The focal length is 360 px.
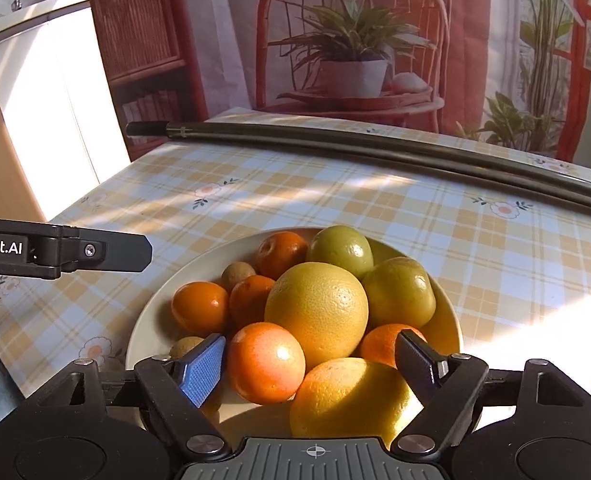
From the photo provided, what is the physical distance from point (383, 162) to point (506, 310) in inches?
9.60

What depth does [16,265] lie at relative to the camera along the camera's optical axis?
110mm

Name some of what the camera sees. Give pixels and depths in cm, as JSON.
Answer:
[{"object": "checked desk", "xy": [520, 237], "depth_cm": 27.8}, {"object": "white bowl", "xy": [146, 328], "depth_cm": 21.3}, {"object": "big yellow fruit", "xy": [316, 306], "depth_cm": 17.1}, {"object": "red-orange fruit", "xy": [266, 368], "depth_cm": 12.9}]

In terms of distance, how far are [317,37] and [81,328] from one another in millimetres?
651

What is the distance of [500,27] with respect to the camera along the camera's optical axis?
0.618 metres

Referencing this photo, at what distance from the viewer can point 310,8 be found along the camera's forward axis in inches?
23.58

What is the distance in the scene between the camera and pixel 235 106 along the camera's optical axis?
0.717 meters

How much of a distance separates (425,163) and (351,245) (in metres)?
0.212

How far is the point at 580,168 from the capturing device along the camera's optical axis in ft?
1.269

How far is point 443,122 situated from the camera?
2.531 feet

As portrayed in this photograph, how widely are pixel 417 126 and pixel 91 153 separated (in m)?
1.108

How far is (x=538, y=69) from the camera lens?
669mm

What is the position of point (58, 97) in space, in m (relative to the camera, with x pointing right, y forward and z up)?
(-0.821, 0.967, 0.497)

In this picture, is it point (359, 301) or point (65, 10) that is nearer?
point (359, 301)

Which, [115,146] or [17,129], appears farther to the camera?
[115,146]

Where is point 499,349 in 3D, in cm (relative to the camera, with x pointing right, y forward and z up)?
(13.0, 19.5, -6.9)

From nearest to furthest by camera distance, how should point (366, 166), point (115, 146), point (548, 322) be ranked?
point (548, 322)
point (366, 166)
point (115, 146)

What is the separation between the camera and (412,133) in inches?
19.55
